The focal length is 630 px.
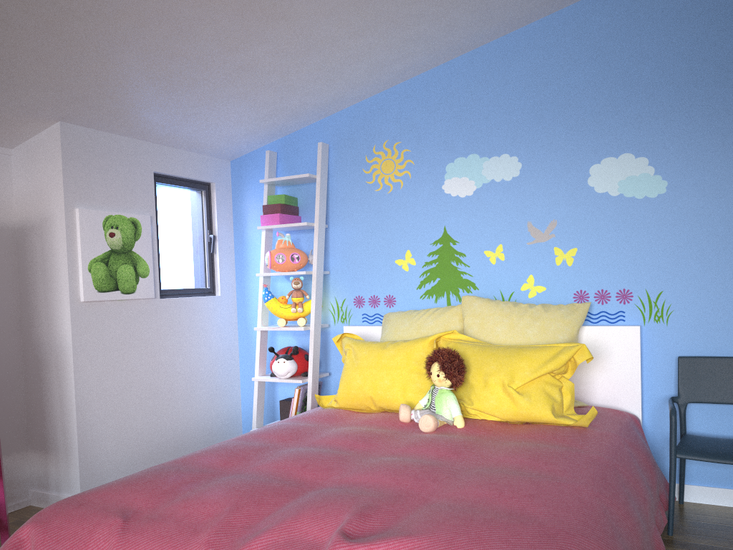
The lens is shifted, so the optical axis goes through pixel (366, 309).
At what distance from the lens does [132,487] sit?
6.26 ft

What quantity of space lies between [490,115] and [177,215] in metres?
1.84

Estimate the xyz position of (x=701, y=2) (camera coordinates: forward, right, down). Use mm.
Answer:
(2761, 1461, -1338)

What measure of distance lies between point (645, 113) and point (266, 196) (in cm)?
205

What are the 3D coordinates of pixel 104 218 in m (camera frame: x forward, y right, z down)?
(3.12, -1.29, -0.45)

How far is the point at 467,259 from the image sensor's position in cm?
332

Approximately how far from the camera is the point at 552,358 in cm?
253

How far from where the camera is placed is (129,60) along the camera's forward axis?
2560mm

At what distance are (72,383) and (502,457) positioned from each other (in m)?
2.05

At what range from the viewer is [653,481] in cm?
246

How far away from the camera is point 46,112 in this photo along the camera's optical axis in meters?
2.82

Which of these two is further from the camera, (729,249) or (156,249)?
(156,249)

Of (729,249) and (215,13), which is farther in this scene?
(729,249)

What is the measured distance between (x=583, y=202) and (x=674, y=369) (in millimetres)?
880

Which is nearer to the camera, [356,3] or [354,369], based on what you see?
[356,3]

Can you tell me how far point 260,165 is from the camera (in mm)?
3890

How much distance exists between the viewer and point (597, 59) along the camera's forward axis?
297cm

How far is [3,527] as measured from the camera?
255cm

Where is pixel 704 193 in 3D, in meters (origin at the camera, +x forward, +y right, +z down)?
(2.80, 1.49, -0.51)

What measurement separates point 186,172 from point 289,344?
1.17 meters

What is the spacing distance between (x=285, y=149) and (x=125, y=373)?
62.6 inches

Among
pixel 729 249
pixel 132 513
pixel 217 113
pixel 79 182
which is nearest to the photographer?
pixel 132 513

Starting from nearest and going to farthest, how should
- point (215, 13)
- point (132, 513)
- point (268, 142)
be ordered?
point (132, 513), point (215, 13), point (268, 142)
